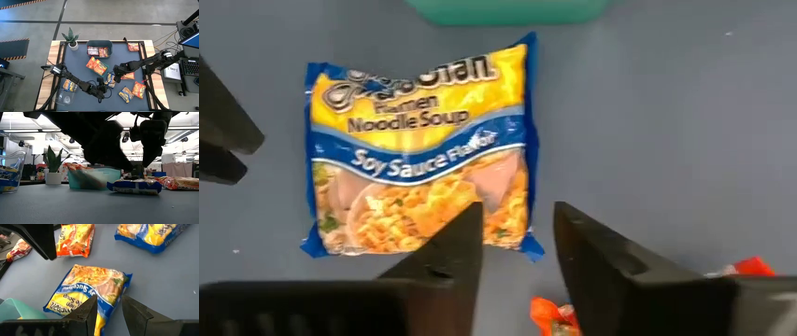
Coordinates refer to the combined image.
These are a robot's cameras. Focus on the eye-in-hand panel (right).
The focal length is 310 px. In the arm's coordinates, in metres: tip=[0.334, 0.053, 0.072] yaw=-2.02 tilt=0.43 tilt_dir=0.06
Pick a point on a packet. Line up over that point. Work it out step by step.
Packet: pixel (423, 149)
Going straight down, the gripper lands at: (536, 202)
Gap right in the picture ≈ -0.057 m
Gap up in the picture ≈ 0.028 m
Picture right, in the arm's axes = (cos(yaw), sin(yaw)) = (cos(-2.02), sin(-2.02)) = (-0.434, -0.901)
Picture up, in the arm's axes = (-sin(yaw), cos(yaw)) = (0.901, -0.434)
Move = gap right · picture right + gap up · picture up = -0.057 · (-0.434, -0.901) + 0.028 · (0.901, -0.434) = (0.050, 0.039) m
New position = tip + move = (0.334, 0.053) + (0.050, 0.039) = (0.384, 0.092) m
Length of the move = √(0.050² + 0.039²) = 0.063 m
Lined up before the move (within 0.02 m)? 0.063 ≥ 0.02, so no
